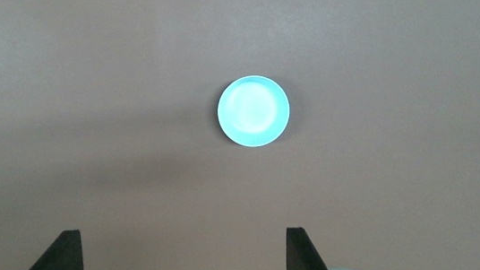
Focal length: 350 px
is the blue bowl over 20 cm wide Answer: No.
